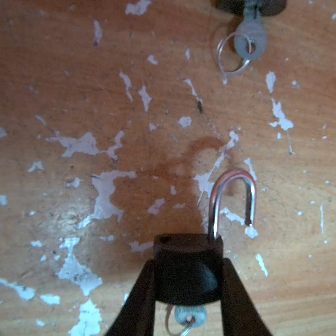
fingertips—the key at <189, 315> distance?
About 4.0 centimetres.

